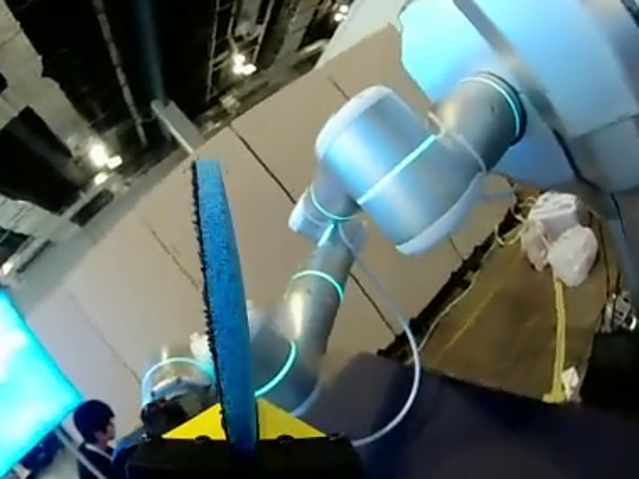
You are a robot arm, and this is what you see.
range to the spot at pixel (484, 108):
0.42 meters
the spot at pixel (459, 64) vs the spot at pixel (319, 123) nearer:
the spot at pixel (459, 64)
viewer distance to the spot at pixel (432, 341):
2.23 meters
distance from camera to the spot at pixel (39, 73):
3.66 meters
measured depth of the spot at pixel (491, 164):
0.43 meters
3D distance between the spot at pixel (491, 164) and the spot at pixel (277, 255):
1.83 meters
